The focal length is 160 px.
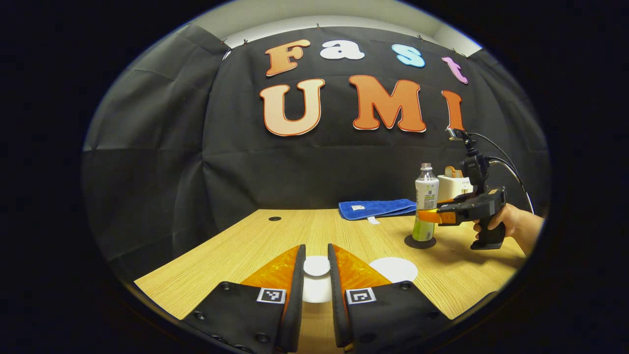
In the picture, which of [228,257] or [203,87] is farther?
[203,87]

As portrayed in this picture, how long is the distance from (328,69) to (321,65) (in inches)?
1.97

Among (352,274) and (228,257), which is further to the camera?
(228,257)

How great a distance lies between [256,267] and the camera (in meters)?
0.279

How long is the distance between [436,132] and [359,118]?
0.414 meters

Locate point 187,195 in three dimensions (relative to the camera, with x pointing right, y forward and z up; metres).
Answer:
(-0.610, 0.570, -0.090)

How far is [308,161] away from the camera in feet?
2.252

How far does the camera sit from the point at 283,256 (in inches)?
4.57

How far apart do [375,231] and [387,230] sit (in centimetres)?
4.5

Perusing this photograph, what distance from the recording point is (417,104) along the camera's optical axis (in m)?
0.554

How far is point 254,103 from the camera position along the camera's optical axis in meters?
0.636

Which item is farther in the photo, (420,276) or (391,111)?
(391,111)

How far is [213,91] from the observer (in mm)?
606

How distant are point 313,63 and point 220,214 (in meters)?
1.027

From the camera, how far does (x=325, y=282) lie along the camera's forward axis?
0.088 m

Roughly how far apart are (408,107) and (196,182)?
1.109 m

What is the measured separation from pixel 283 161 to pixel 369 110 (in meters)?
0.467

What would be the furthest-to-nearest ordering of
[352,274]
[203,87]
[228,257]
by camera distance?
[203,87]
[228,257]
[352,274]

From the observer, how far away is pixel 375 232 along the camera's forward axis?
45.1 centimetres

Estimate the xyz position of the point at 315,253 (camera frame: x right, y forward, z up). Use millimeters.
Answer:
(2, 354, -212)

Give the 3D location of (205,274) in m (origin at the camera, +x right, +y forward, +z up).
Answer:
(-0.239, 0.216, -0.235)

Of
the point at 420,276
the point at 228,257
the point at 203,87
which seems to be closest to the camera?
the point at 420,276

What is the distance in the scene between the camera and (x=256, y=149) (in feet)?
2.228
